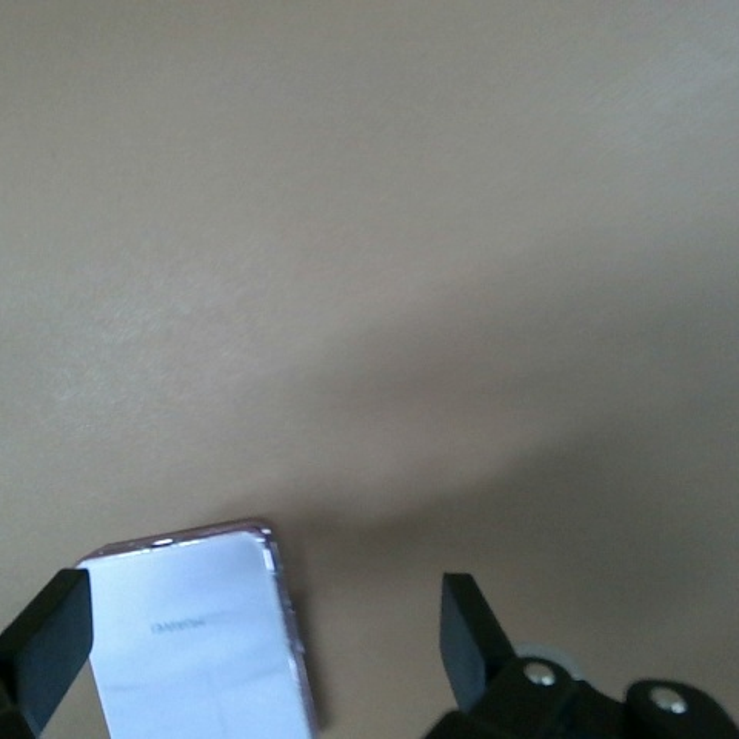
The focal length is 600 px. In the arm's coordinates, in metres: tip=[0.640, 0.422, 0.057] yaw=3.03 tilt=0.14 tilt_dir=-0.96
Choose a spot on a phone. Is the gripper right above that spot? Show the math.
Phone: at (208, 641)
Where the gripper would land: (296, 529)
Gap right in the picture ≈ -0.030 m
Gap up in the picture ≈ -0.036 m
Picture right, in the arm's axes = (cos(yaw), sin(yaw)) = (cos(3.03), sin(3.03)) = (-0.994, 0.111)
Picture up, in the arm's axes = (-sin(yaw), cos(yaw)) = (-0.111, -0.994)
Move = gap right · picture right + gap up · picture up = -0.030 · (-0.994, 0.111) + (-0.036) · (-0.111, -0.994) = (0.034, 0.032) m
Target = tip + move = (0.640, 0.422) + (0.034, 0.032) = (0.674, 0.454) m
Distance to move = √(0.034² + 0.032²) = 0.047 m
Lined up (within 0.02 m)? 0.047 ≥ 0.02, so no
